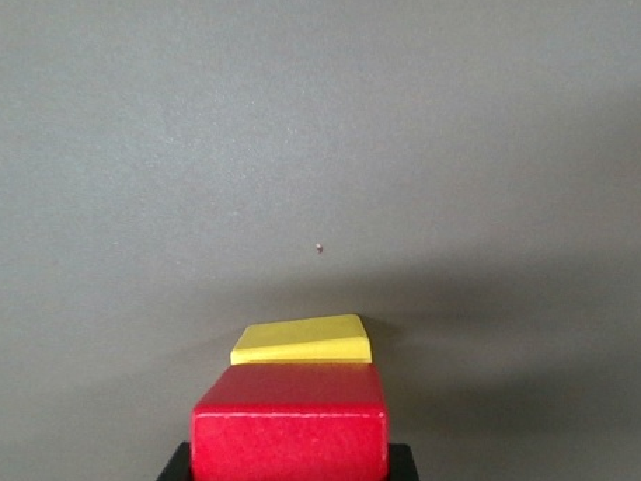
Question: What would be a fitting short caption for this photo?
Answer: Red and yellow blocks on grey

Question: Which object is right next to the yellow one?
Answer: A red block is right next to the yellow one.

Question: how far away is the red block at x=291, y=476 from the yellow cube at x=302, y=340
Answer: 6.8 centimetres

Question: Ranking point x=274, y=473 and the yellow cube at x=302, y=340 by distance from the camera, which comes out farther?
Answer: the yellow cube at x=302, y=340

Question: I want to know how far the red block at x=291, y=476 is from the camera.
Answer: 13.6 centimetres

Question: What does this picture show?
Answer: A red block and a yellow block sit at the bottom of the view against a plain grey surface, with dark parts showing at the bottom edge.

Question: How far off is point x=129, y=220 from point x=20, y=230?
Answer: 4.7 centimetres

